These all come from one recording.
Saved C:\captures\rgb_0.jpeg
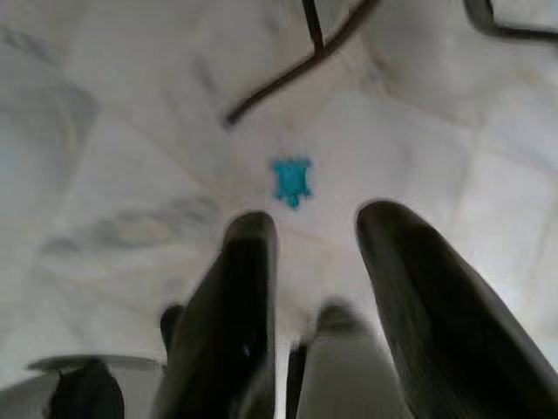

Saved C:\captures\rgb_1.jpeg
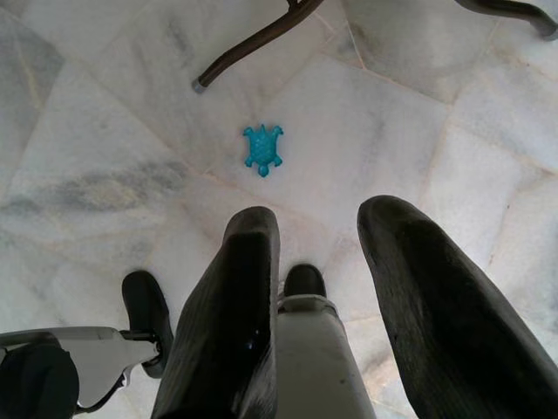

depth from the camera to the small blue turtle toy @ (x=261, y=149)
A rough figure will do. 617 mm.
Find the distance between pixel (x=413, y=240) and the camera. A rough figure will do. 71 mm.
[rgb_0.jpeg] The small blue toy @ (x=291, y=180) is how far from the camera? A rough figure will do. 626 mm.
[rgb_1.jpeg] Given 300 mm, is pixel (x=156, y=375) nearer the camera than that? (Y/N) N.
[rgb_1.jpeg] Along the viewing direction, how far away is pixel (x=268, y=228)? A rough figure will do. 87 mm.
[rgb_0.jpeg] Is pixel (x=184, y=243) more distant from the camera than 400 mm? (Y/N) Y.
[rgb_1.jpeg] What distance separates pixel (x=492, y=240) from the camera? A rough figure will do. 606 mm.
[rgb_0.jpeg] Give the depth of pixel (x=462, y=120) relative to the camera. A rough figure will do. 623 mm.
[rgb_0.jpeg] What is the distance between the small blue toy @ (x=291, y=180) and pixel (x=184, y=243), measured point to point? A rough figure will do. 231 mm.
